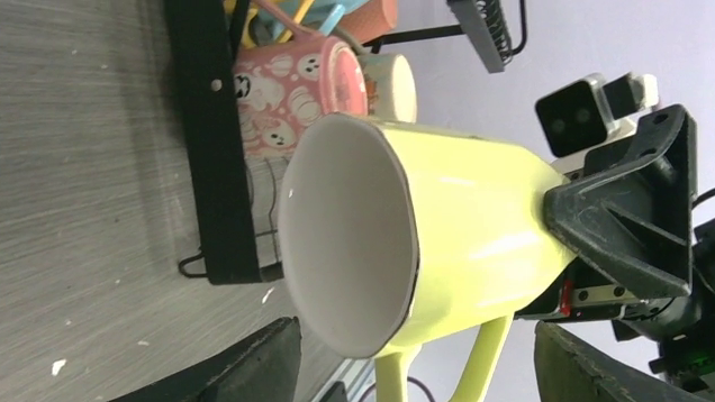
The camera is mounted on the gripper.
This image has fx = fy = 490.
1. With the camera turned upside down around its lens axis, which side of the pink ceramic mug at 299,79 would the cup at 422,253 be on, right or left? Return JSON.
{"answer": "left"}
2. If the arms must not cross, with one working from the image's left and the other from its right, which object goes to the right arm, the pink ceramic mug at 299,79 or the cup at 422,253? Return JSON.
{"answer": "the cup"}
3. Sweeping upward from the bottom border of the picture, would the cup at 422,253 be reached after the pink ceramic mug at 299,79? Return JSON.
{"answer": "no"}
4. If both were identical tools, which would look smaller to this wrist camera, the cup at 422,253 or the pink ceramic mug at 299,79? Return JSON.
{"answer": "the pink ceramic mug"}
